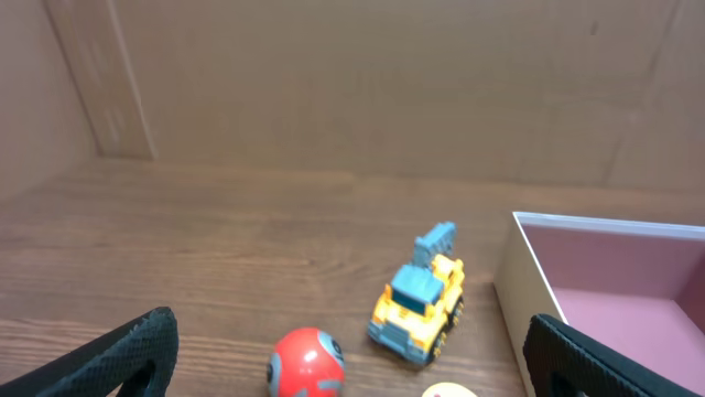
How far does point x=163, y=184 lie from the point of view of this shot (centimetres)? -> 59.3cm
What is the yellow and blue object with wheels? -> It is a toy truck.
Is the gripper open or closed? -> It is open.
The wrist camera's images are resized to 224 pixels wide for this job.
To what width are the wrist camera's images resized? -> 224 pixels
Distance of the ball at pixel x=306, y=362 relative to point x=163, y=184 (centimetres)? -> 46.8cm
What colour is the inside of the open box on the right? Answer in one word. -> Pink
